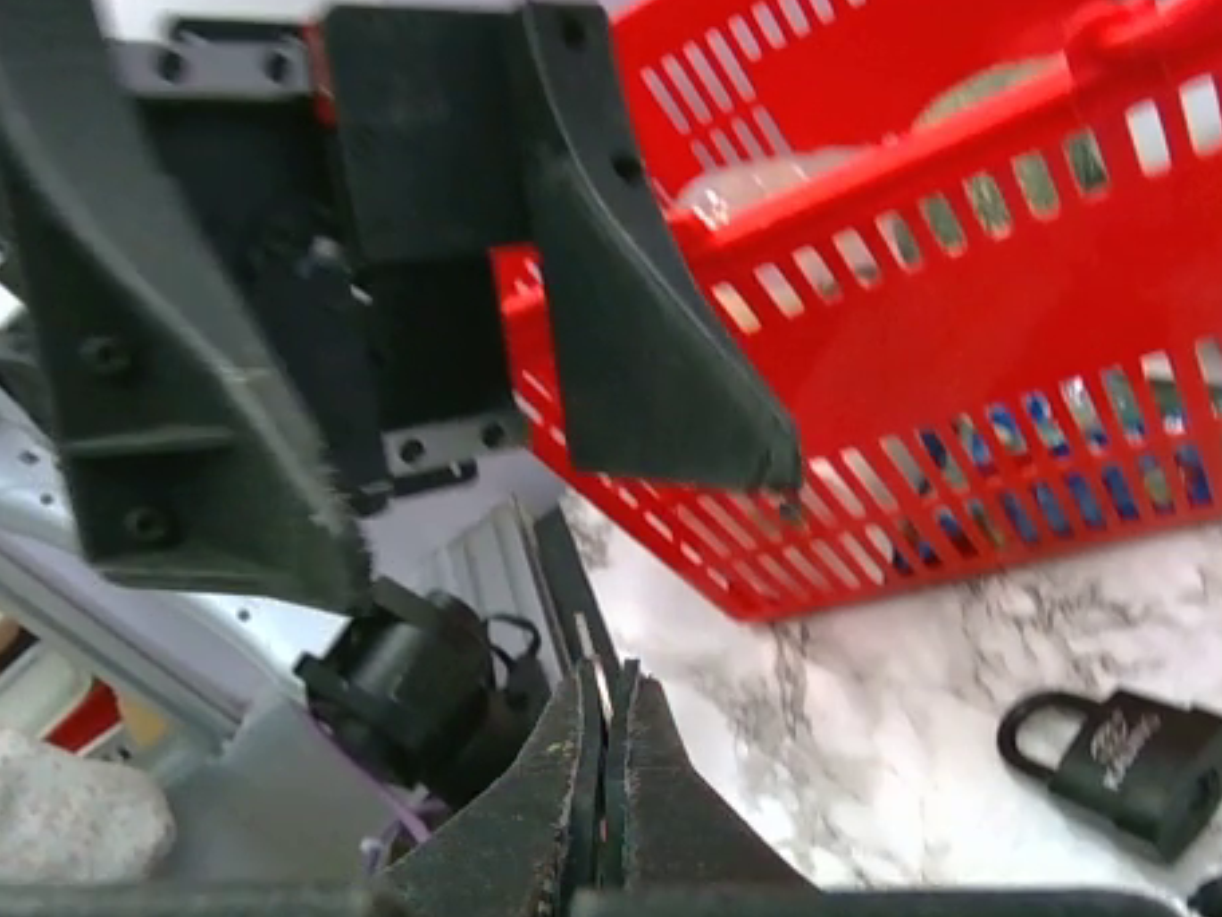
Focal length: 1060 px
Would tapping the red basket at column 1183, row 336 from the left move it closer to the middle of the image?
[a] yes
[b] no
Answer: b
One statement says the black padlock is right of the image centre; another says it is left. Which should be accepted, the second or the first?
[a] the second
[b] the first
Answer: b
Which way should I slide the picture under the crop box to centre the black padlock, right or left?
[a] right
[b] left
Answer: b
